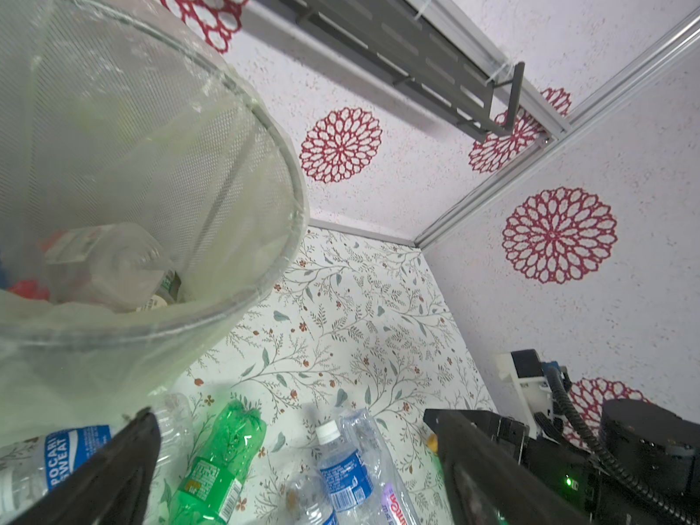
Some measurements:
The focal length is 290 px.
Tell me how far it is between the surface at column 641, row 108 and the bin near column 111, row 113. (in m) 0.878
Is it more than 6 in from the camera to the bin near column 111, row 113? Yes
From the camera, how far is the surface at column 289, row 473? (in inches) 14.9
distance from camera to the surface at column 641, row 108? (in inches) 25.5
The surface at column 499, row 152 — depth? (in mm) 735
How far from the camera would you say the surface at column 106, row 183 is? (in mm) 291
